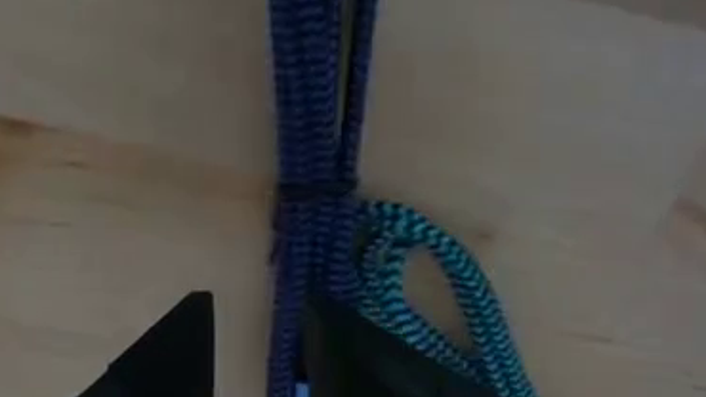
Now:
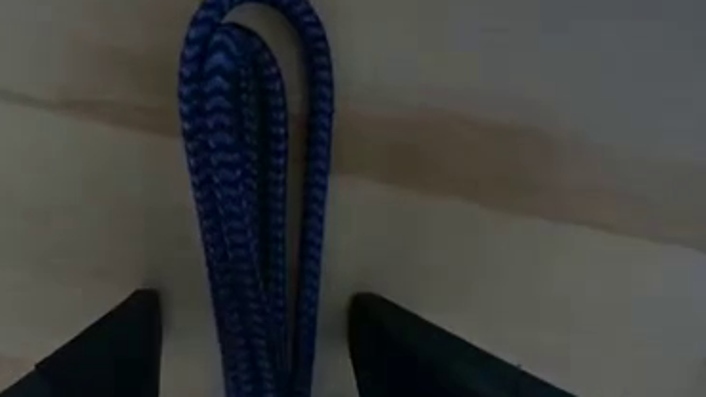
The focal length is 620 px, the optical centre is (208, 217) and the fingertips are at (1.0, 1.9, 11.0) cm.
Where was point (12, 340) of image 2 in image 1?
[86, 116]
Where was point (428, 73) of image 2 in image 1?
out of view
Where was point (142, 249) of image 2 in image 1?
[204, 22]
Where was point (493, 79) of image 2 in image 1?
out of view
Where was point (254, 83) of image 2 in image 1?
out of view
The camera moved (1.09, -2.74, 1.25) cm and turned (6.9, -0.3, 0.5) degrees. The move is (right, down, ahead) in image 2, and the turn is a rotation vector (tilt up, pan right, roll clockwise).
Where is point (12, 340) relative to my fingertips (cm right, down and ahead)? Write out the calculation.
In image 1: (86, 116)
Lens distortion: small
Without the rotation = (86, 116) rotated by (-6.9, 0.3, -0.5) degrees = (90, 193)
Disparity in y = 193 − 340 = -147 px
Pixels from centre = 193 − 217 = -24 px
Depth = (focal length × move down − pixels from centre × move ahead) ÷ disparity = (620 × (-2.74) − (-24) × 1.25) ÷ (-147) = (-1698.8 − (-30)) ÷ (-147) = -1668.8 ÷ (-147) = 11.4 cm
Right of the camera = (x − centre x) × depth ÷ focal length = (12 − 208) × 11.4 ÷ 620 = -3.6 cm
Down from the camera = (y − centre y) × depth ÷ focal length = (340 − 217) × 11.4 ÷ 620 = 2.3 cm
From the fingertips = (right, down, depth) − fingertips = (-3.6, 2.3, 11.4) − (1.0, 1.9, 11.0) = (-4.6, 0.4, 0.4) cm
Between the fingers? maybe
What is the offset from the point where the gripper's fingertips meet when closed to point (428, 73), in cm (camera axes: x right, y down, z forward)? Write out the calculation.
In image 1: out of view, so can't triangulate
Depth by eye ≈ 9.6 cm
Right of the camera = (x − centre x) × depth ÷ focal length = (428 − 208) × 9.6 ÷ 620 = 3.4 cm
Down from the camera = (y − centre y) × depth ÷ focal length = (73 − 217) × 9.6 ÷ 620 = -2.2 cm
From the fingertips = (right, down, depth) − fingertips = (3.4, -2.2, 9.6) − (1.0, 1.9, 11.0) = (2.4, -4.1, -1.4) cm
Between the fingers? no
